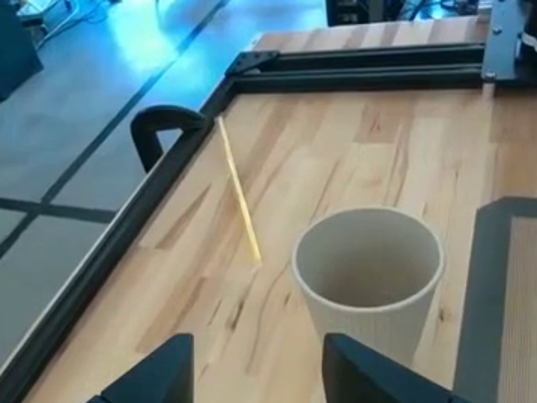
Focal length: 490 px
how far is the white cup away from the gripper tips
I need it in centimetres.
23
